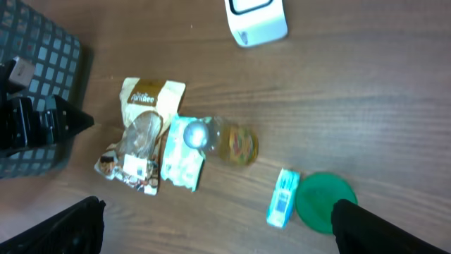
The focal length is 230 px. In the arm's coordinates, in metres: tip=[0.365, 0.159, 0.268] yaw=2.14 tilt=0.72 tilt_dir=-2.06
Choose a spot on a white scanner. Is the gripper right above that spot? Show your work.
White scanner: pixel (256, 16)
Where the gripper would land: (292, 181)
Error right in the image ≈ -0.042 m
Error up in the image ≈ 0.249 m
Image right, in the arm's axes = (cos(yaw), sin(yaw)) = (cos(2.14), sin(2.14)) = (-0.539, 0.842)
Image up, in the arm's axes = (-sin(yaw), cos(yaw)) = (-0.842, -0.539)
Move = error right × image right + error up × image up = -0.042 × (-0.539, 0.842) + 0.249 × (-0.842, -0.539) = (-0.187, -0.170) m
New position = tip + move = (0.365, 0.159) + (-0.187, -0.170) = (0.178, -0.011) m
Length of the move = √((-0.187)² + (-0.170)²) = 0.253 m
Lined up (within 0.02 m)? 0.253 ≥ 0.02, so no
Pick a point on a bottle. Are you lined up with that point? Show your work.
Bottle: pixel (223, 140)
Where the gripper would land: (292, 181)
Error right in the image ≈ -0.069 m
Error up in the image ≈ 0.050 m
Image right, in the arm's axes = (cos(yaw), sin(yaw)) = (cos(2.14), sin(2.14)) = (-0.539, 0.842)
Image up, in the arm's axes = (-sin(yaw), cos(yaw)) = (-0.842, -0.539)
Move = error right × image right + error up × image up = -0.069 × (-0.539, 0.842) + 0.050 × (-0.842, -0.539) = (-0.005, -0.085) m
New position = tip + move = (0.365, 0.159) + (-0.005, -0.085) = (0.360, 0.074) m
Length of the move = √((-0.005)² + (-0.085)²) = 0.085 m
Lined up (within 0.02 m)? 0.085 ≥ 0.02, so no
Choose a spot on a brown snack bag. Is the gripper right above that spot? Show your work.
Brown snack bag: pixel (151, 97)
Where the gripper would land: (292, 181)
Error right in the image ≈ -0.267 m
Error up in the image ≈ 0.154 m
Image right, in the arm's axes = (cos(yaw), sin(yaw)) = (cos(2.14), sin(2.14)) = (-0.539, 0.842)
Image up, in the arm's axes = (-sin(yaw), cos(yaw)) = (-0.842, -0.539)
Move = error right × image right + error up × image up = -0.267 × (-0.539, 0.842) + 0.154 × (-0.842, -0.539) = (0.014, -0.308) m
New position = tip + move = (0.365, 0.159) + (0.014, -0.308) = (0.379, -0.149) m
Length of the move = √(0.014² + (-0.308)²) = 0.308 m
Lined up (within 0.02 m)? 0.308 ≥ 0.02, so no
